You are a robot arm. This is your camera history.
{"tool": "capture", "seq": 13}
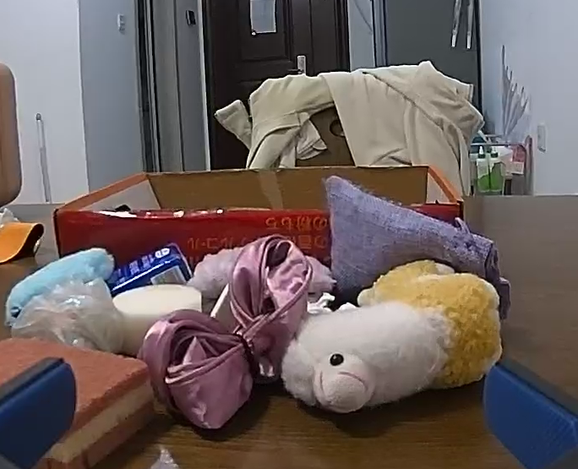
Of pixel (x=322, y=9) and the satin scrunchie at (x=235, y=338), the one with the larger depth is pixel (x=322, y=9).
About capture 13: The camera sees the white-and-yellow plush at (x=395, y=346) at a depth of 30 cm.
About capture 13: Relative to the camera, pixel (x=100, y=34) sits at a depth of 315 cm.
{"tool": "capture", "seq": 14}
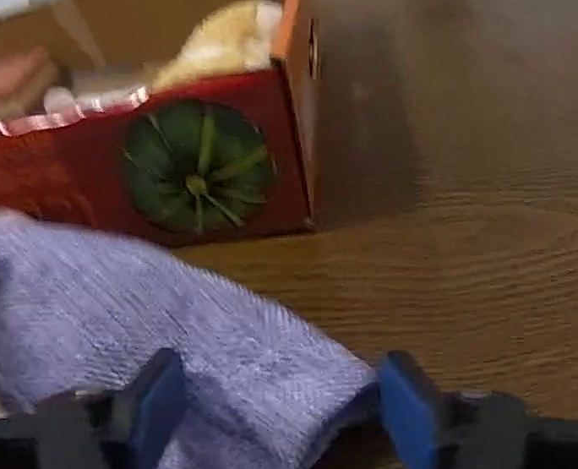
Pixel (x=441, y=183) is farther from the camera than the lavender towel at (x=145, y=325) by 10 cm.
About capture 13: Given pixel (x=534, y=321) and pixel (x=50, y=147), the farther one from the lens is pixel (x=50, y=147).
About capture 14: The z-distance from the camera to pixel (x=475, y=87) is 32 cm.
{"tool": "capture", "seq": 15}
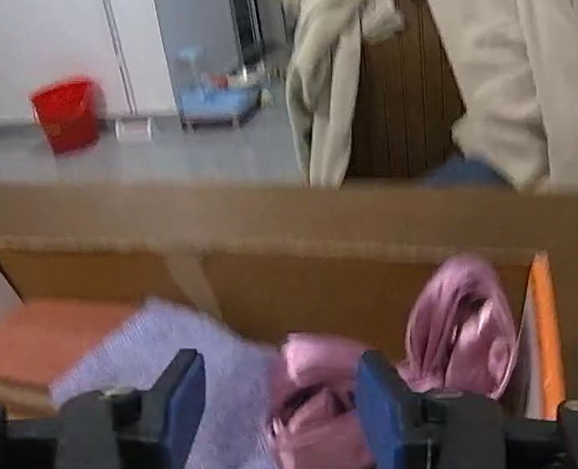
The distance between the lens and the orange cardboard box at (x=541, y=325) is 23 cm.
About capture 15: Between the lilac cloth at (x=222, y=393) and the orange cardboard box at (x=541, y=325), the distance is 14 cm.
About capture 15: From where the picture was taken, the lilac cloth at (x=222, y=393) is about 28 cm away.
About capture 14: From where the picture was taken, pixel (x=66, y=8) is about 42 cm away.
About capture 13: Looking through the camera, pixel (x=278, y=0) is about 485 cm away.
